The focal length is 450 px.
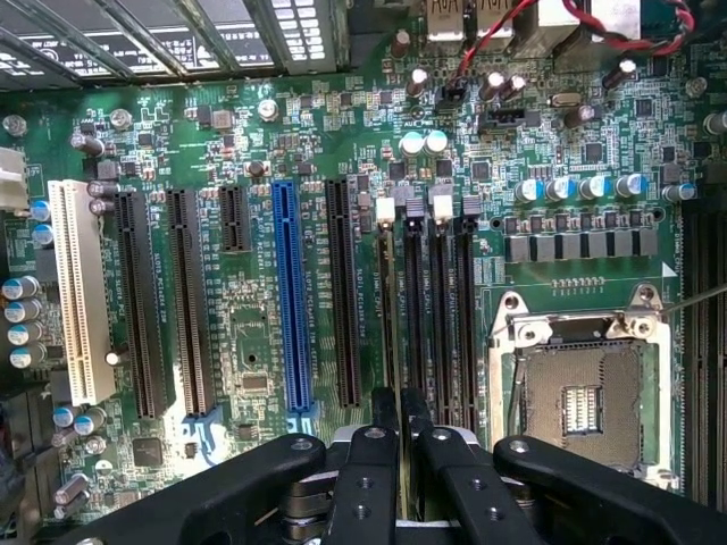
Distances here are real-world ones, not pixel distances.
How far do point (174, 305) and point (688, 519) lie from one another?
17.3cm

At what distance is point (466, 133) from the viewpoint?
0.587 feet

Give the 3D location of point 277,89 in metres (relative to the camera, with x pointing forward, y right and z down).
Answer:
(0.178, -0.034, -0.075)

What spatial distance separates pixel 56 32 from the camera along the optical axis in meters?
0.14

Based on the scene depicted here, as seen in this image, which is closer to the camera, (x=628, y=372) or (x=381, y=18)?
(x=381, y=18)

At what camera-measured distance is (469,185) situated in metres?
0.18

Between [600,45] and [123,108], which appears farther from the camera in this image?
[123,108]

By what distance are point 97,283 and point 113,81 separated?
0.262 feet

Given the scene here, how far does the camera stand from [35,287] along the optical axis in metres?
0.18

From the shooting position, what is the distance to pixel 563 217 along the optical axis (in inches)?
7.11

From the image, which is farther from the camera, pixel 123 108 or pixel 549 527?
pixel 123 108

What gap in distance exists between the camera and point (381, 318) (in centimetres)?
18.5

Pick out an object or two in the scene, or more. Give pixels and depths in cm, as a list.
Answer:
- ram (390,296): 18.1 cm
- open processor socket (581,399): 18.6 cm
- motherboard (250,136): 17.9 cm

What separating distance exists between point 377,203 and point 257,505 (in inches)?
4.34

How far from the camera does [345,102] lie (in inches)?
7.00

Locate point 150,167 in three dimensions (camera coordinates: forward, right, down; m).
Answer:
(0.179, -0.085, -0.045)

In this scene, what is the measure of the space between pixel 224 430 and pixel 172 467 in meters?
0.03

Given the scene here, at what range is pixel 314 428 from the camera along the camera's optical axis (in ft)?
0.61
